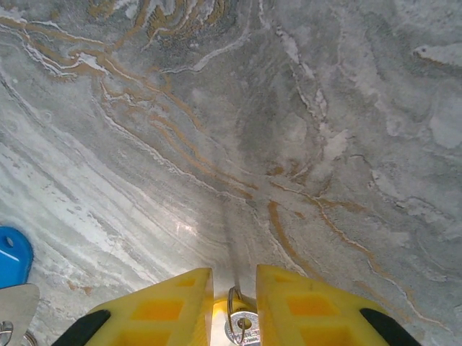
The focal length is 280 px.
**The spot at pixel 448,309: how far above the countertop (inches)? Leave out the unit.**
0.0

